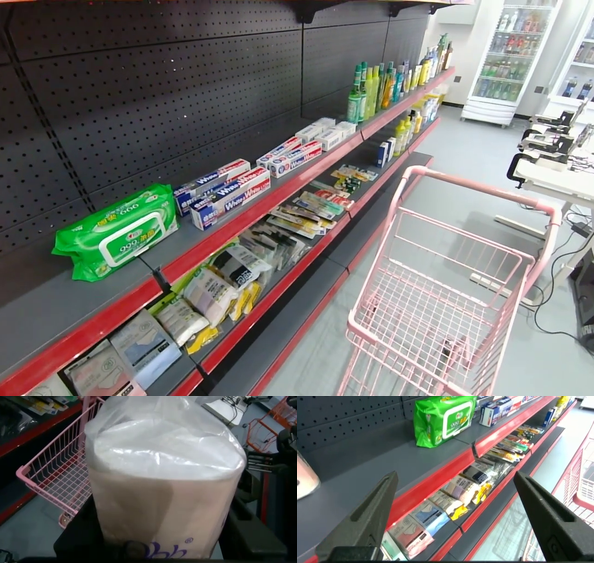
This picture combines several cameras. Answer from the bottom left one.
### What depth does the camera see pixel (209, 408) at? No need to be exact.
It's 1080 millimetres away.

### distance from camera to pixel (238, 432)? No need to be exact.
Maybe 2352 millimetres.

### From this vantage point, how far off is pixel (251, 492)? No need to be exact.
Close to 1670 millimetres.

### Need the closer of pixel (47, 544) and pixel (15, 414) to the camera.
The closer one is pixel (15, 414).

### What distance is pixel (59, 419) from the camera at? No need to be exact.
909 millimetres, roughly.

### What distance is there between pixel (59, 419) and pixel (251, 492)? No need to be exact.
Best guess: 1922 millimetres.

### Checking: how far is pixel (238, 432) from pixel (283, 437)? No need to be exact.
Approximately 1278 millimetres.

### depth of pixel (283, 437)
No need to be exact.
About 1195 millimetres from the camera.

